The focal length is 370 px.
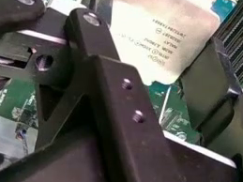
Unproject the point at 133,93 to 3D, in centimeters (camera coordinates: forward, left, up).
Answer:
(8.6, -0.3, 0.0)

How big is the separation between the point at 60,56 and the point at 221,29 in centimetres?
13.6

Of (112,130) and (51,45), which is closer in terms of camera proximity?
(112,130)

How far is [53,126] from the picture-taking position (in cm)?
10.1

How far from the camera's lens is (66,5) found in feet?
0.41

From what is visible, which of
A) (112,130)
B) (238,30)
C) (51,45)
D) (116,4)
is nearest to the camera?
(112,130)

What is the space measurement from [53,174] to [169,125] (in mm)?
206

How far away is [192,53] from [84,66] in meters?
0.07

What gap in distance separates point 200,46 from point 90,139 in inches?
3.35

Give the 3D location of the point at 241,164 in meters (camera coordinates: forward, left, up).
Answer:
(0.098, -0.031, -0.019)

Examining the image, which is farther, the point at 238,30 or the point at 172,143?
the point at 238,30

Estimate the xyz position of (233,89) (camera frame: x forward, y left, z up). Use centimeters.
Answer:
(12.7, -3.8, 0.1)

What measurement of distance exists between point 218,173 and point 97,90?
0.119 feet

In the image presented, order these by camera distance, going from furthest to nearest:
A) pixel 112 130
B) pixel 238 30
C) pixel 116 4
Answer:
pixel 238 30, pixel 116 4, pixel 112 130

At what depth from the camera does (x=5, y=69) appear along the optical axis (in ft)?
0.33

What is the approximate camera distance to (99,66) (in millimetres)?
88

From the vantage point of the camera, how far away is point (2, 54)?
10.0 cm

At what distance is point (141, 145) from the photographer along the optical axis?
0.07 metres

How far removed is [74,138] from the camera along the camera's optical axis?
0.251ft

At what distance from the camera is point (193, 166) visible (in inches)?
3.46

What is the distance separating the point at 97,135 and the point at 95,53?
2.6 cm

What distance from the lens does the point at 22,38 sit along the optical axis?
0.10 metres

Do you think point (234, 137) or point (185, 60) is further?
point (185, 60)
